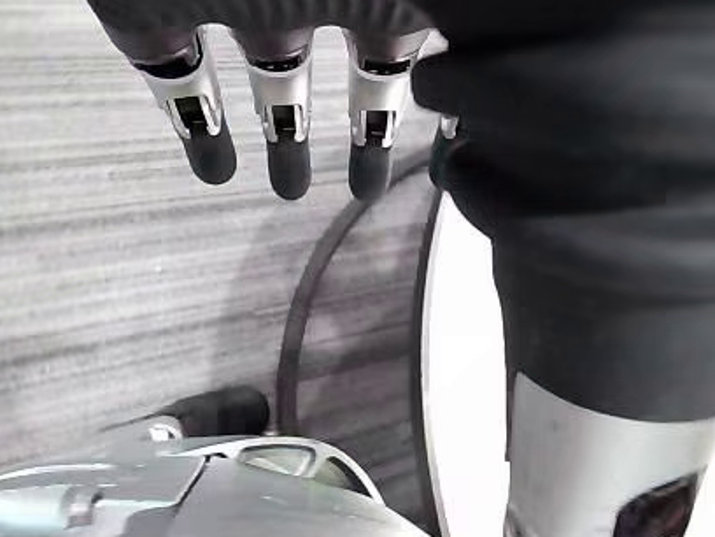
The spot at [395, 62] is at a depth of 15 centimeters.
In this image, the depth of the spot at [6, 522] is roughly 12 centimeters.
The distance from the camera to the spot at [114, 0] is 9 centimeters.
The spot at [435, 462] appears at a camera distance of 27 centimeters.
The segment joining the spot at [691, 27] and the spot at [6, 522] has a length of 15 centimeters.
